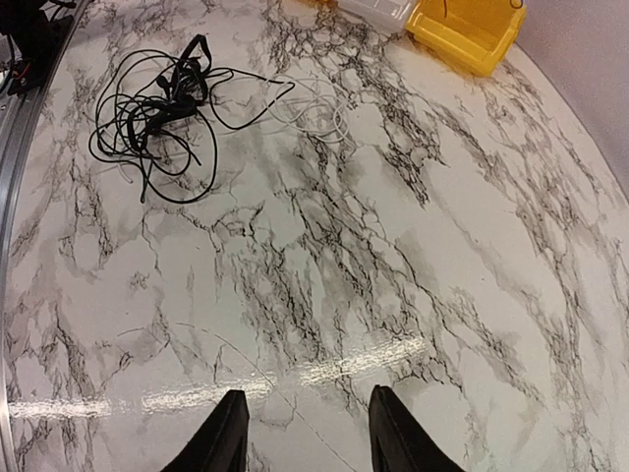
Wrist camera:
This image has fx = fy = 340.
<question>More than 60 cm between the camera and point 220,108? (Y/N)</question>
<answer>N.</answer>
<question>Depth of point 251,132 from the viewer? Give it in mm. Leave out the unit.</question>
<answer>298</answer>
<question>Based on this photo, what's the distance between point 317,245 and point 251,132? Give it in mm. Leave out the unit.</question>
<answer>125</answer>
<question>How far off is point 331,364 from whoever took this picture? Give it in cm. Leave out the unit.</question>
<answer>21.8</answer>
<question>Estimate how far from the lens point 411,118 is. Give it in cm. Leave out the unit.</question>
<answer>31.9</answer>
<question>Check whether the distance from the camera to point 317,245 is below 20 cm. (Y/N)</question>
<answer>N.</answer>
